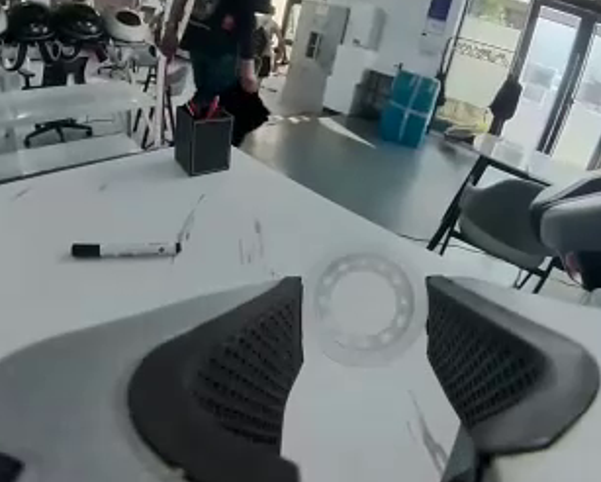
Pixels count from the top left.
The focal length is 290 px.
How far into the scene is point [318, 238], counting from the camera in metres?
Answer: Approximately 0.51 meters.
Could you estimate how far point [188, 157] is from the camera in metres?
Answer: Approximately 0.57 meters.
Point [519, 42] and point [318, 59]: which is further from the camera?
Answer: Point [318, 59].
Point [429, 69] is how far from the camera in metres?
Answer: Approximately 3.43 meters.
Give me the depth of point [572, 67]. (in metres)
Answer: Approximately 2.47 meters.
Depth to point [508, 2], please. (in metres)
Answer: Approximately 2.49 meters.
